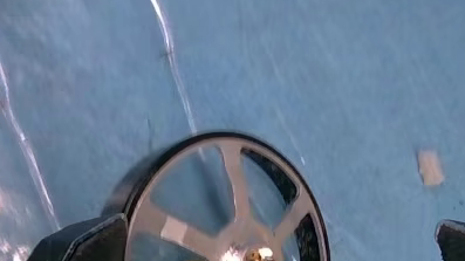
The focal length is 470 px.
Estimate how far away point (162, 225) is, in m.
0.150
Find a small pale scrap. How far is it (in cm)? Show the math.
Pixel: (430, 167)
Opposite edges: (425, 150), (434, 187)
Size in pixels = √((434 − 425)² + (187 − 150)²) = 38 px
Actual size ≈ 1.8 cm
Distance = focal length × actual size / size in pixels = 470 × 1.8 / 38 = 22.3 cm
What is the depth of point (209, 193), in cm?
16.4
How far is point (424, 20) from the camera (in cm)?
24.9
